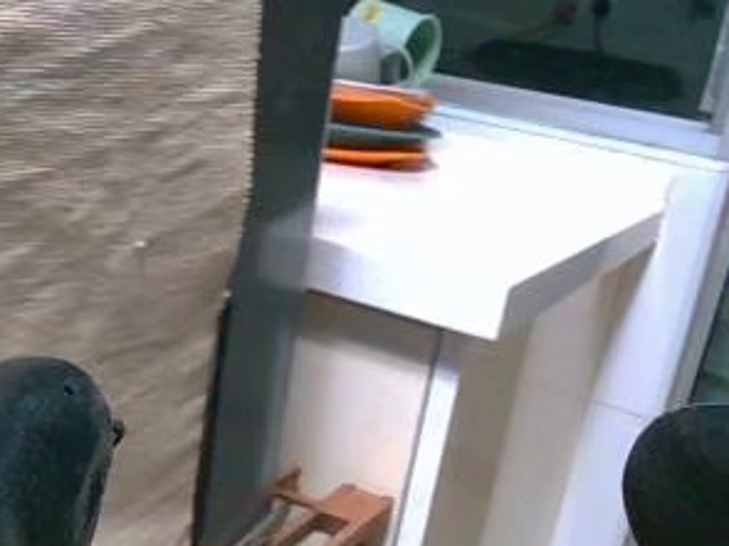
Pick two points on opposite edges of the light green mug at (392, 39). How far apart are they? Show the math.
Physical size ~ 7.0 cm
Edge pixels: (383, 79), (401, 7)
Apparent size = sqrt((401 - 383)**2 + (79 - 7)**2) = 74 px
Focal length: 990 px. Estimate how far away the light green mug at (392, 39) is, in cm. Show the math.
Depth = focal length * physical size / apparent size = 990 * 7.0 / 74 = 93.6 cm
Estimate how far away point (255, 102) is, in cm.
40.3
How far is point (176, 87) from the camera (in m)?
0.343
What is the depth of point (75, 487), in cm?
9.2
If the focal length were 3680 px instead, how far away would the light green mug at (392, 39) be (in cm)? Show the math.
Depth = focal length * physical size / apparent size = 3680 * 7.0 / 74 = 348.1 cm
